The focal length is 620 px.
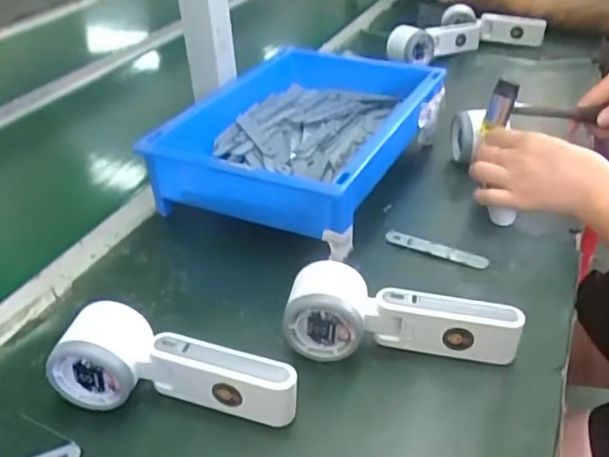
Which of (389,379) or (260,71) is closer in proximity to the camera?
(389,379)

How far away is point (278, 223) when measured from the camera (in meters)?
0.559

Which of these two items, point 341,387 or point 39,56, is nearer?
point 341,387

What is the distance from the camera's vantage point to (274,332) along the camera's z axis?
49.3 cm

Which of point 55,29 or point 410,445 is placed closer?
point 410,445

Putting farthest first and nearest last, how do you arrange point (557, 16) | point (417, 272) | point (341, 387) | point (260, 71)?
point (557, 16) → point (260, 71) → point (417, 272) → point (341, 387)

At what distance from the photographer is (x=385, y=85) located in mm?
761

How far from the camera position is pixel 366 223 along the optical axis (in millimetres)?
610

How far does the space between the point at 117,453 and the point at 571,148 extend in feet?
1.443

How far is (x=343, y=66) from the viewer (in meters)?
0.787

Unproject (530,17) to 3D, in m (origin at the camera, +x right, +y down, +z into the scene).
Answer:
(0.416, -0.388, 1.146)

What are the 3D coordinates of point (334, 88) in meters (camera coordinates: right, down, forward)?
(0.038, -0.175, 0.779)

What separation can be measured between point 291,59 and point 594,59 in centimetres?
58.5

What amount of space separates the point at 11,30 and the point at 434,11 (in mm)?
907

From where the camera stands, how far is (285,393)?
0.397 m

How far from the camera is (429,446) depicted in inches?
15.84

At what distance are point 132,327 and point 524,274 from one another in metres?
0.329

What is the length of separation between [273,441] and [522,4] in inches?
48.33

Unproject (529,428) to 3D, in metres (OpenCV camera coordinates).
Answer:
(0.149, 0.132, 0.412)

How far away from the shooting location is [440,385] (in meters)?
0.445

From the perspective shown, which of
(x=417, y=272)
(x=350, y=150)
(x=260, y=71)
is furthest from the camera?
(x=260, y=71)

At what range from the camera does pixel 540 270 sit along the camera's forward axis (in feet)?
1.784

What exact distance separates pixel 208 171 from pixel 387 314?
21.0cm
